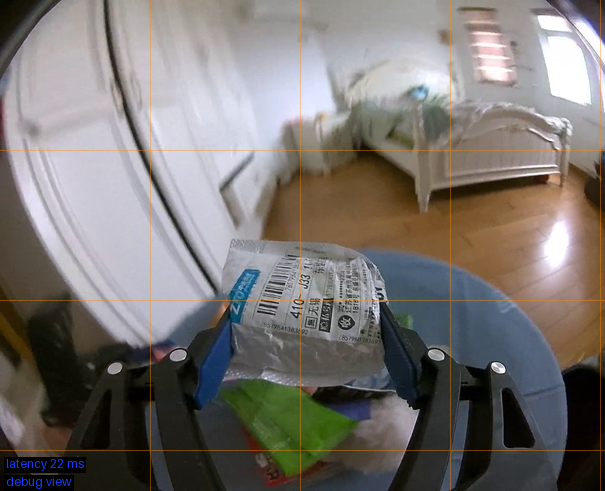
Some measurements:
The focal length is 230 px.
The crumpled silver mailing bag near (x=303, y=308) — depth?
0.11 meters.

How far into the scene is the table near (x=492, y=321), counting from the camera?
0.22 meters.

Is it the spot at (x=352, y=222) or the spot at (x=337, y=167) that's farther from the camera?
The spot at (x=337, y=167).

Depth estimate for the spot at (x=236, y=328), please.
0.10 meters.

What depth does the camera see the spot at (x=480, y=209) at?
1.30 meters.

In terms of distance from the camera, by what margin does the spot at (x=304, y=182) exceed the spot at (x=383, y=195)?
0.69 meters.

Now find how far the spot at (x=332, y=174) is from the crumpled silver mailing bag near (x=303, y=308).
2.54 meters.

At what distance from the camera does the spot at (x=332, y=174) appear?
2.47 meters.

